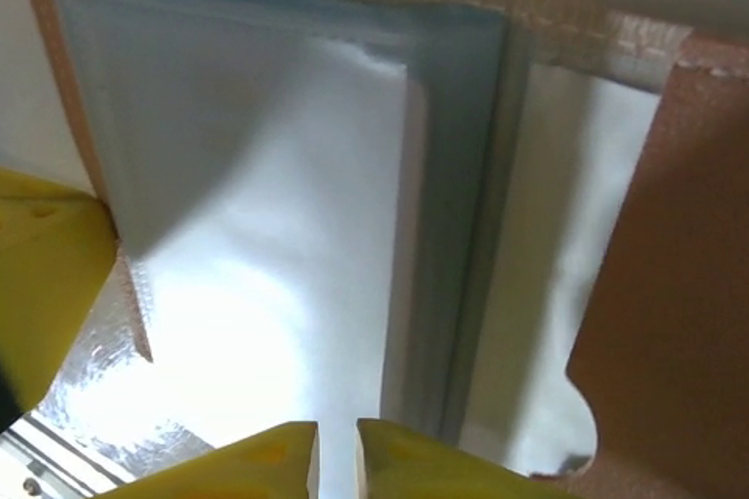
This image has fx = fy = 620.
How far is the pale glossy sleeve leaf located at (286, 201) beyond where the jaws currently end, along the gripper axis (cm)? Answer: 0.8 cm
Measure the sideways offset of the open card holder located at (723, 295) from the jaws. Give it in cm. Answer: Right by 4.3 cm
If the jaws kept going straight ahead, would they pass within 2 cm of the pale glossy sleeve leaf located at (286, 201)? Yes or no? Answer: No
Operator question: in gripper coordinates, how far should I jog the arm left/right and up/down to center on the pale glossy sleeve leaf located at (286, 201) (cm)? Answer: Left by 0.7 cm, up by 3.8 cm
